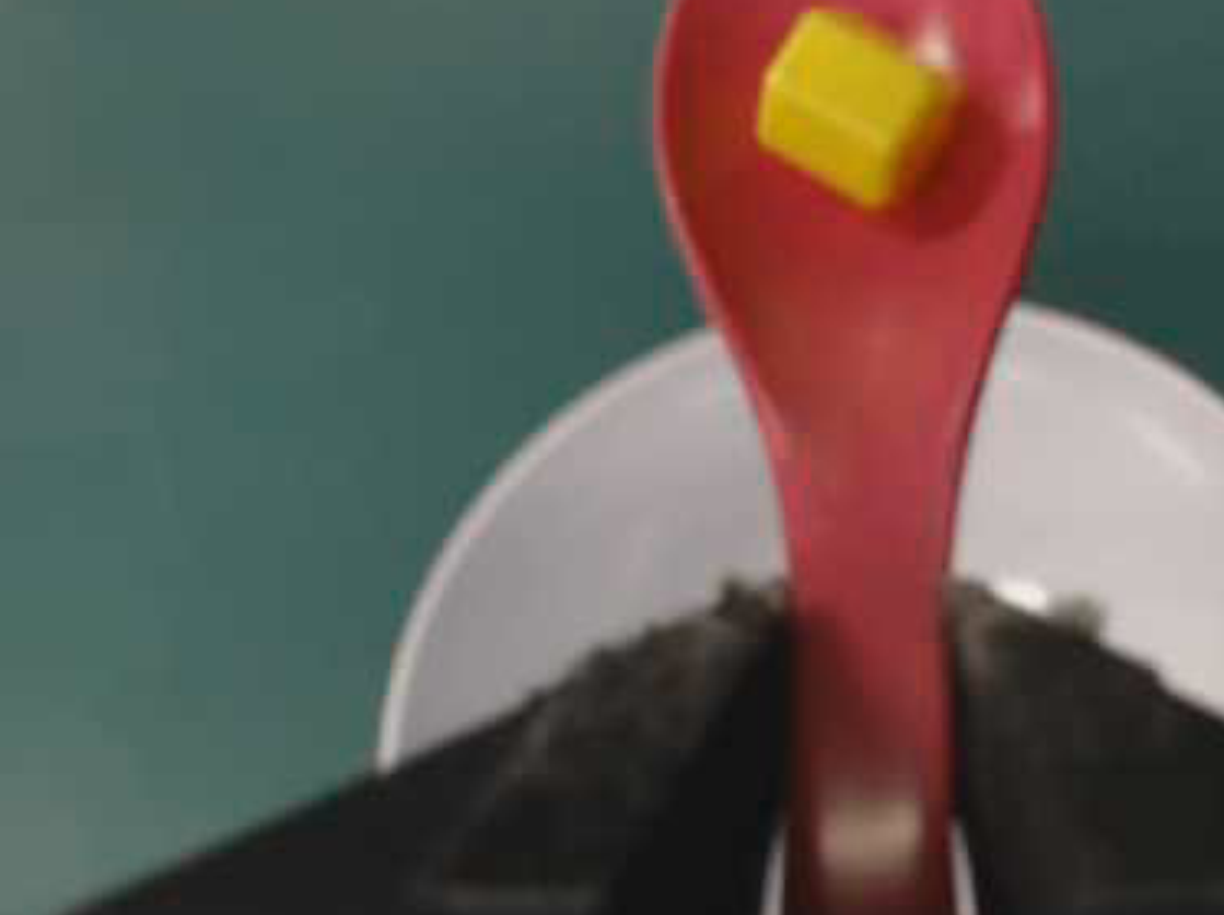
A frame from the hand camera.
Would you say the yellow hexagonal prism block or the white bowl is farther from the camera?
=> the white bowl
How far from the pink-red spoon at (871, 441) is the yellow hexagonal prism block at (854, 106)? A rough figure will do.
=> about 3 cm
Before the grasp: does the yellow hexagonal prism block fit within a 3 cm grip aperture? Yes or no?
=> yes
